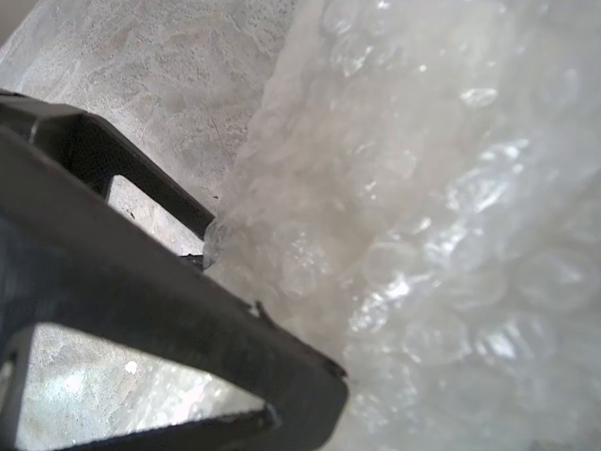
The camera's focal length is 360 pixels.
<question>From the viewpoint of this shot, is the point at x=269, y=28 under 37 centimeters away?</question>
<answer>Yep</answer>
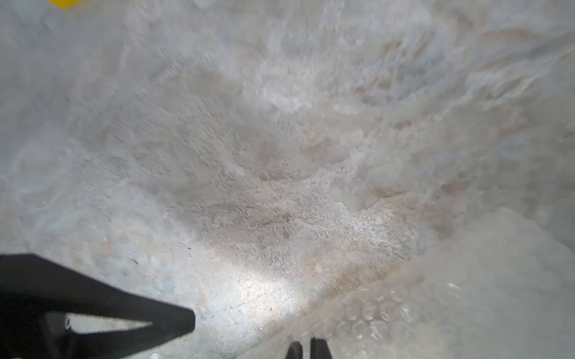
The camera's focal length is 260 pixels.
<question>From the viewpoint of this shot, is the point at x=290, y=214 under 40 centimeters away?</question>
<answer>Yep</answer>
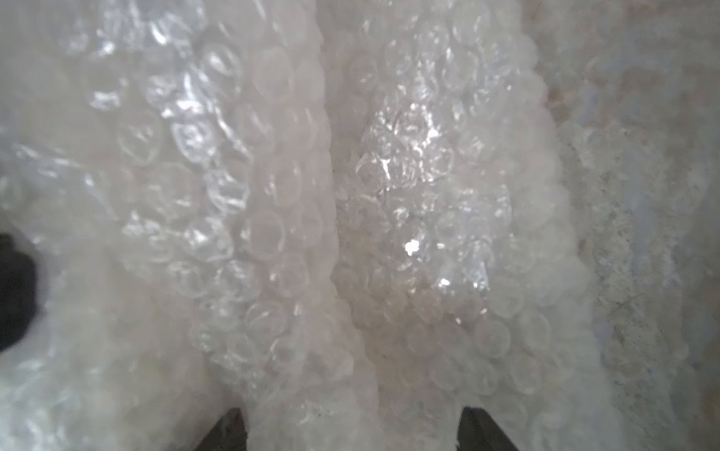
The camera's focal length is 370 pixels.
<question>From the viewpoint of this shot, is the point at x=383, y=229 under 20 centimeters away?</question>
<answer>Yep</answer>
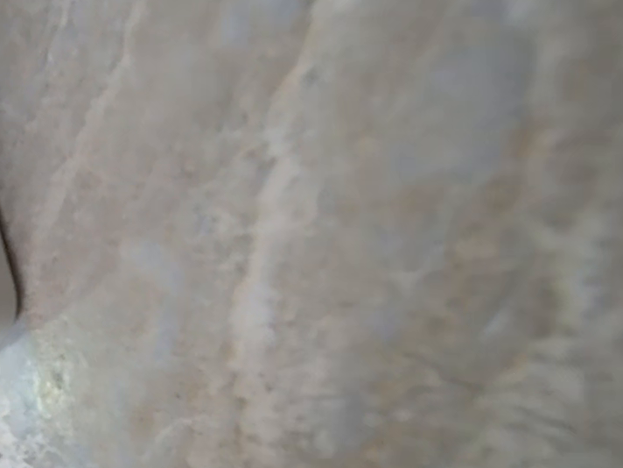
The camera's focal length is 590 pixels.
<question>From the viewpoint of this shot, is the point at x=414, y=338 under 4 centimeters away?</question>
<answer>Nope</answer>
